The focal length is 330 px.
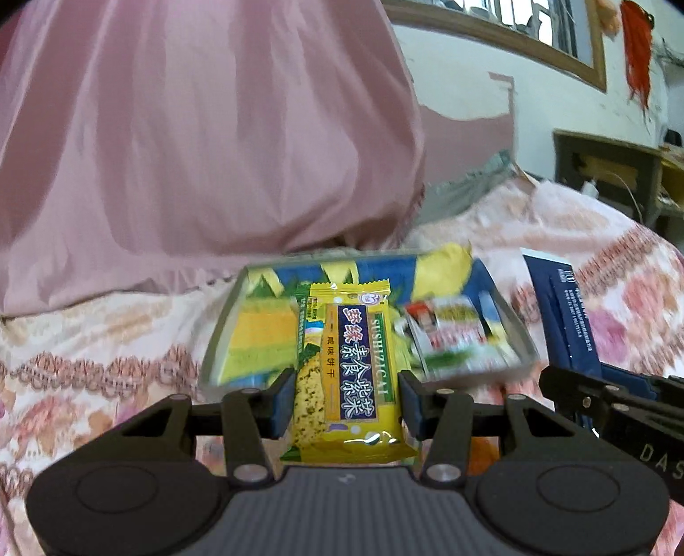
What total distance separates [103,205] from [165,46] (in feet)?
1.026

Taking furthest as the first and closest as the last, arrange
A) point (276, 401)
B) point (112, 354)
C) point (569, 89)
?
point (569, 89) > point (112, 354) > point (276, 401)

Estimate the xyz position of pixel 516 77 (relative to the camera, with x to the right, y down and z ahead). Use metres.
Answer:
(0.500, -0.592, 0.727)

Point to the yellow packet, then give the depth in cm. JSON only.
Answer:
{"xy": [351, 371], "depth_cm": 14.7}

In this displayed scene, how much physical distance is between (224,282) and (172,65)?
407 mm

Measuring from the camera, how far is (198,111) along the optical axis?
0.478 meters

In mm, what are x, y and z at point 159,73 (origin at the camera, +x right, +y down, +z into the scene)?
(-316, -360, 423)

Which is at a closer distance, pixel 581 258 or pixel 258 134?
pixel 581 258

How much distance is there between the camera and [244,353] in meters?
0.374

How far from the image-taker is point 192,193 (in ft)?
1.768

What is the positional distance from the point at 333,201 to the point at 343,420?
52.8 cm

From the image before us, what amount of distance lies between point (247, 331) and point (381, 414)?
1.019ft

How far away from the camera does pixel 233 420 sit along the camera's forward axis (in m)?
0.077

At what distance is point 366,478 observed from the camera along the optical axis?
0.058 m

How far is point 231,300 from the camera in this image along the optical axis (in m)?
0.430

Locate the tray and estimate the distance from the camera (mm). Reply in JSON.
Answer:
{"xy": [220, 336], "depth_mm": 372}

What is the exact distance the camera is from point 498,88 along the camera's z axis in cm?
72.9

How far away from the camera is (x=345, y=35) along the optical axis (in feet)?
1.560

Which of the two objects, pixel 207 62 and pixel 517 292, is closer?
pixel 517 292
